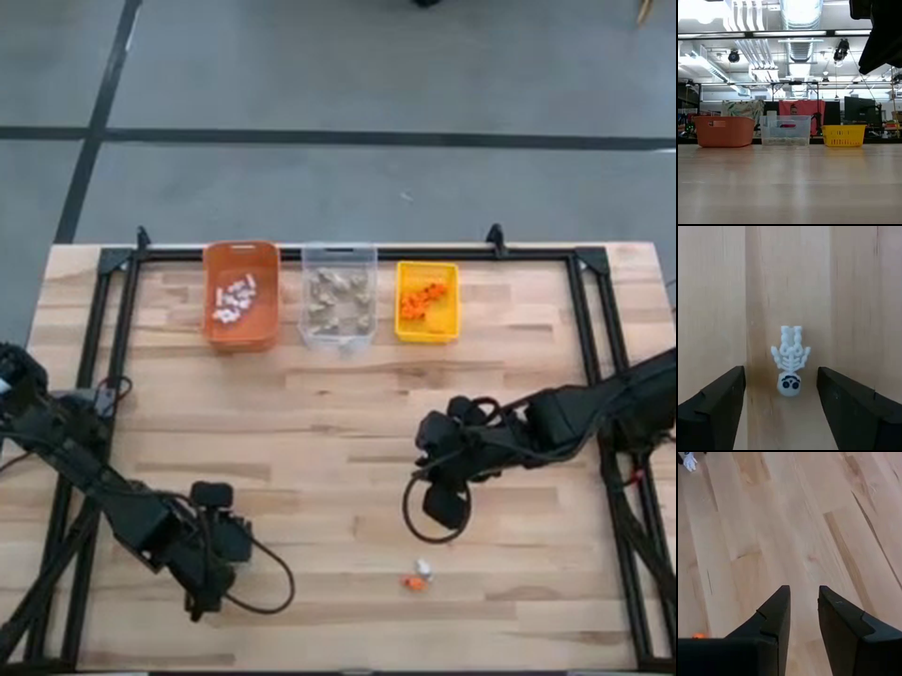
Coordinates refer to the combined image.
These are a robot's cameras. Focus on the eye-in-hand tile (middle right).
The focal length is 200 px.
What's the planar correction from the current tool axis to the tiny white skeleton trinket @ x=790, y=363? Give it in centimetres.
Right 0.3 cm, up 1.1 cm.

